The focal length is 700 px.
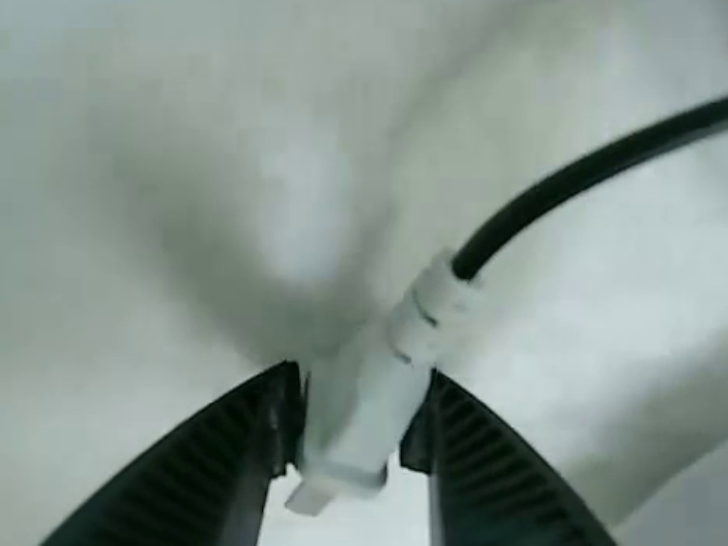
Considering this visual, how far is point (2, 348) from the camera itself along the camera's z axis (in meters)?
0.122

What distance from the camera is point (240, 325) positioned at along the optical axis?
11.7 cm

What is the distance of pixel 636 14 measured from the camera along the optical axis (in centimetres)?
9.1

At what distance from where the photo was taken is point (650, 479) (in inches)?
5.09

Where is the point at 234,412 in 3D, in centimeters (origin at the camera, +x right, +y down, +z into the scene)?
(-2.1, 2.2, 11.2)

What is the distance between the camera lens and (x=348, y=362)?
0.369ft

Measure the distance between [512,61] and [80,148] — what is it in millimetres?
62

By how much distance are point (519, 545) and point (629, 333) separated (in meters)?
0.044

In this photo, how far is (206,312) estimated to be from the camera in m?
0.116

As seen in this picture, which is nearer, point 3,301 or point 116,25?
point 116,25

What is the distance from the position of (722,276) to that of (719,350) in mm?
14

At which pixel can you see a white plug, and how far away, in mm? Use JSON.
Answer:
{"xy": [365, 395], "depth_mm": 108}

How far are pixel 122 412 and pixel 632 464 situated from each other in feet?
0.308

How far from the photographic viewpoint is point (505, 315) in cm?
11.4

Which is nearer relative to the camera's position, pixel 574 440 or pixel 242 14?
pixel 242 14

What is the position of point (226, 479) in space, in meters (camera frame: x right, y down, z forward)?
(-0.019, 0.029, 0.098)

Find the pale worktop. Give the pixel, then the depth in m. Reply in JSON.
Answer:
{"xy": [25, 164], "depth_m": 0.105}

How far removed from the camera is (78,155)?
0.104 metres
